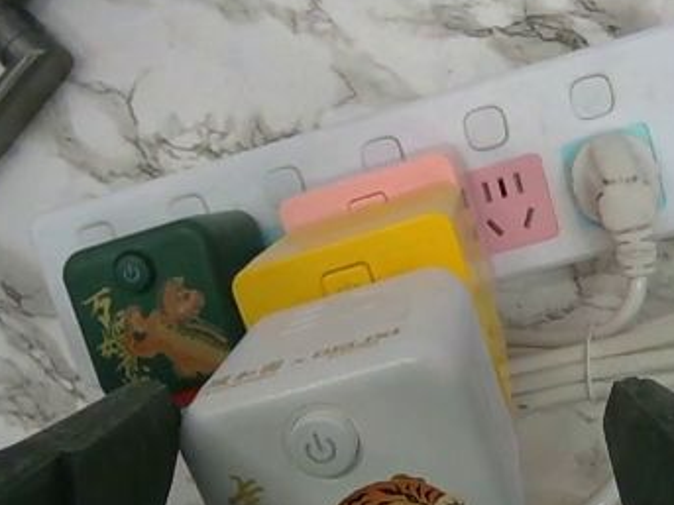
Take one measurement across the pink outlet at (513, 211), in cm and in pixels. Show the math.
Physical span: about 3.2 cm
Opposite edges: (502, 164), (522, 245)
Apparent span = sqrt((522 - 502)^2 + (245 - 164)^2) = 83 px
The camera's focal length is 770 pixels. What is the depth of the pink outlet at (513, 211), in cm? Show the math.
Depth = focal length * physical span / apparent span = 770 * 3.2 / 83 = 29.7 cm
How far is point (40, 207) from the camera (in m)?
0.373
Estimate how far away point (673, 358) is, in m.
0.258
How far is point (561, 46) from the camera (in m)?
0.336
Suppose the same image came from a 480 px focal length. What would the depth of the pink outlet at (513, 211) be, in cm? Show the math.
Depth = focal length * physical span / apparent span = 480 * 3.2 / 83 = 18.5 cm
